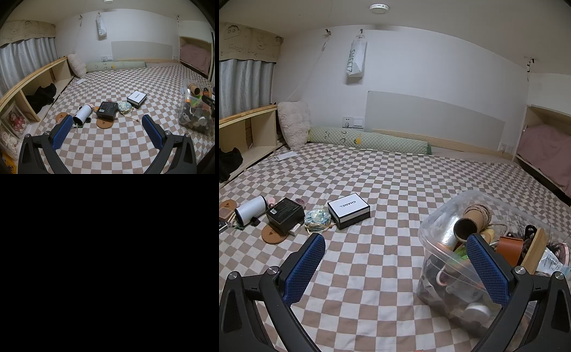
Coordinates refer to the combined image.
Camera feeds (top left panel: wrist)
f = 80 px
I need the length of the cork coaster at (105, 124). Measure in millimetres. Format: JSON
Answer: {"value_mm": 91}
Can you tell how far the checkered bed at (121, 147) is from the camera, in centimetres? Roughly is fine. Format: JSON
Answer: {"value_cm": 30}
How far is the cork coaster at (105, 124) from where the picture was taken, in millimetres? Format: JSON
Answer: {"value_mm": 426}
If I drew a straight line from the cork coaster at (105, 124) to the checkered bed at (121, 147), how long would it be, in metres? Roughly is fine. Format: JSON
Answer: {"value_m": 0.16}
